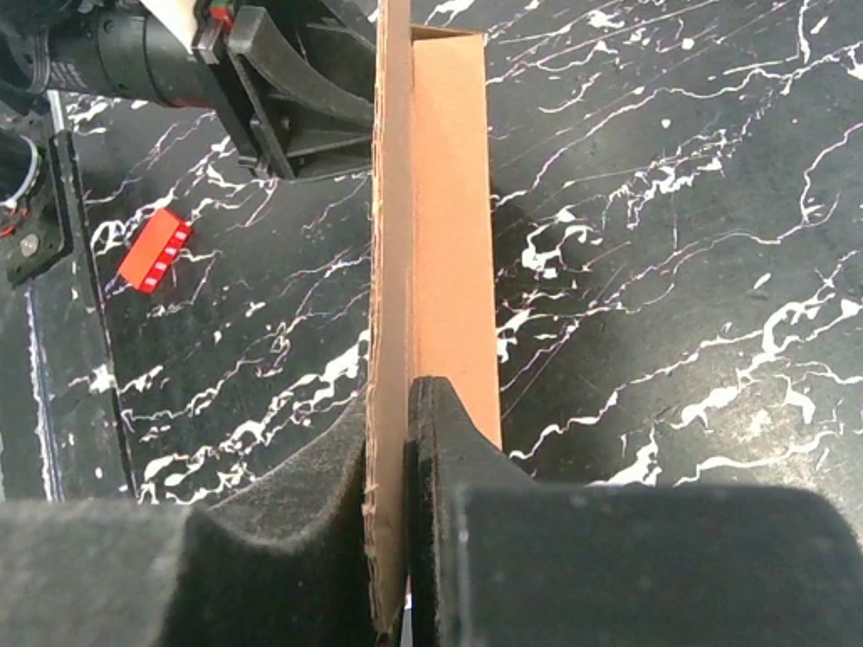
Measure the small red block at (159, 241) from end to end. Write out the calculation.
Real size ≈ 5.9 cm
Edge pixels: (132, 284), (176, 216)
Size in pixels = √((176 − 132)² + (284 − 216)²) = 81 px
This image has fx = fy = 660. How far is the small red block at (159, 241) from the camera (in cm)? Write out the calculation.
Depth = focal length × real size / size in pixels = 660 × 5.9 / 81 = 48.1 cm
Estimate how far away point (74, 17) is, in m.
0.29
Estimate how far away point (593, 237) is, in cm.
36.3
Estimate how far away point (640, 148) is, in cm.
36.4
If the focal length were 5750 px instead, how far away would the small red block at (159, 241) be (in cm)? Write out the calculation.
Depth = focal length × real size / size in pixels = 5750 × 5.9 / 81 = 418.8 cm
